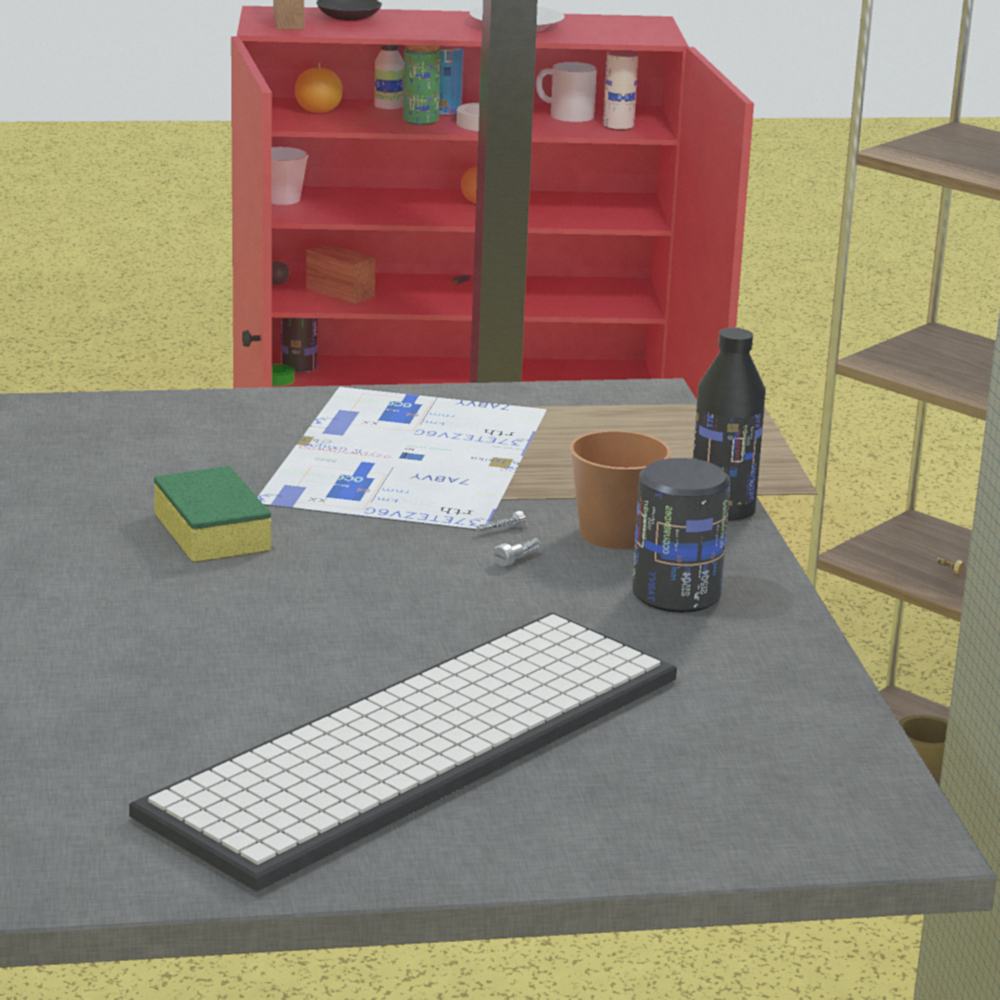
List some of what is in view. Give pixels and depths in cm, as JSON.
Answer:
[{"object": "sponge", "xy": [212, 513], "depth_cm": 206.5}, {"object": "bolt", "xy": [515, 520], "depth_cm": 214.4}]

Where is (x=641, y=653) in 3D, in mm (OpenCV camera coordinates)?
(110, 119, 1907)

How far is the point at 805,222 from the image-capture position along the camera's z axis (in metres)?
6.015

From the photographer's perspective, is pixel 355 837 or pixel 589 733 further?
pixel 589 733

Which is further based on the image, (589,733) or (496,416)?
(496,416)

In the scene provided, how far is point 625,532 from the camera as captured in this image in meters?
2.109

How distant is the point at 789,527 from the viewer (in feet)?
14.182

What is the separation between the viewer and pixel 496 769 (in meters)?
1.756

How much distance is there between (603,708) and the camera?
1.834 m

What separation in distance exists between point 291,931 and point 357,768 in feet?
0.556

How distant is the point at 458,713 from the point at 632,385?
753mm

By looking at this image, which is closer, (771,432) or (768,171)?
(771,432)

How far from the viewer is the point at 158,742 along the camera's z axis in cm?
177.9

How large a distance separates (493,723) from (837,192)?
15.285ft

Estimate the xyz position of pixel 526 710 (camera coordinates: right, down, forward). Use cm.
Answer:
(2.0, 15.6, 181.4)

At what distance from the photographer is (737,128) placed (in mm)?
3832

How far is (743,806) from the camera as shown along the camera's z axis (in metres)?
1.726

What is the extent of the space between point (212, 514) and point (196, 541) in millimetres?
28
